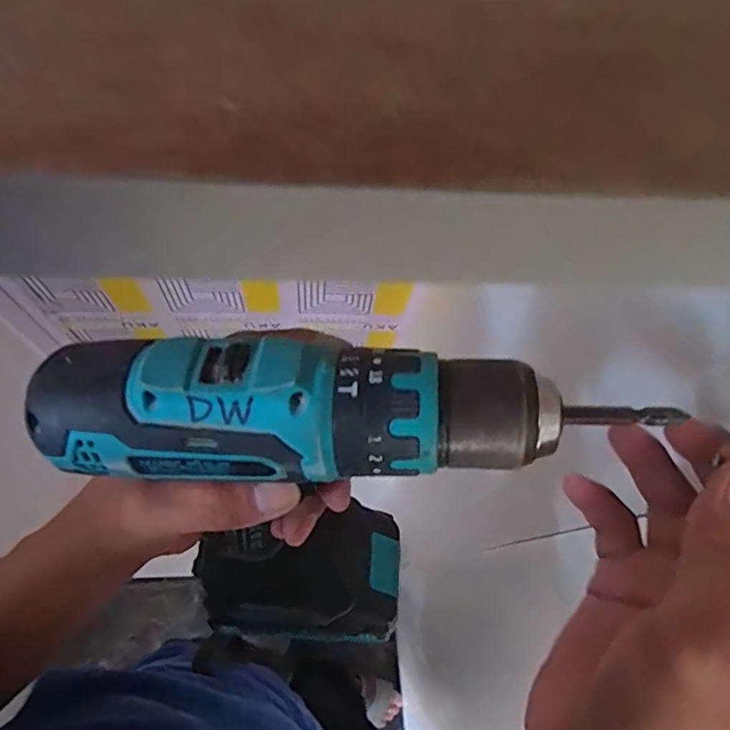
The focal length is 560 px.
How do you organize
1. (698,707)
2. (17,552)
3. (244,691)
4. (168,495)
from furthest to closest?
(244,691), (17,552), (168,495), (698,707)

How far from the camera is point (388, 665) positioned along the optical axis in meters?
1.202

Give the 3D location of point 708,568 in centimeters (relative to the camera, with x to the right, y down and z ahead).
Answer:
(11.1, 6.6, 18.2)

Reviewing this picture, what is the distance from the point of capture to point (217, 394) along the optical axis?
0.613ft

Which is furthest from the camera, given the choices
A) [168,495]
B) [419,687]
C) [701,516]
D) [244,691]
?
[419,687]

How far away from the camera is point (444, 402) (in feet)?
0.612

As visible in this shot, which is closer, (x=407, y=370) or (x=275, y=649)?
(x=407, y=370)

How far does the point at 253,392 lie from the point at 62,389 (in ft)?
0.233

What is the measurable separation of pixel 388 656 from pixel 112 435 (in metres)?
1.184

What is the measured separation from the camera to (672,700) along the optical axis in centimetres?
17.1

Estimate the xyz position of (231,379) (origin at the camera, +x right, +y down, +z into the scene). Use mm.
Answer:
(-44, 5, 187)

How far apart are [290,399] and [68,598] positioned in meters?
0.187

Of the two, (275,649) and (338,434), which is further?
(275,649)

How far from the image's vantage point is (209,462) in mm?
196

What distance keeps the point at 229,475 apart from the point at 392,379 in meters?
0.069

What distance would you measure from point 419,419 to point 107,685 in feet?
1.153

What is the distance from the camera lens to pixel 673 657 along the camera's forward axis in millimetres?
174

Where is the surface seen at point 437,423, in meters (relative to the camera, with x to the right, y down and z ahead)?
(0.024, 0.019, 0.186)

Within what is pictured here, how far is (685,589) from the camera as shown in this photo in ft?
0.599

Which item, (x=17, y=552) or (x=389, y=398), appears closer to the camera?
(x=389, y=398)

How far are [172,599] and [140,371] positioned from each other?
126.4 cm

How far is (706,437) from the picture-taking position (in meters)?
0.207

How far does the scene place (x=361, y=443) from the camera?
0.187 metres
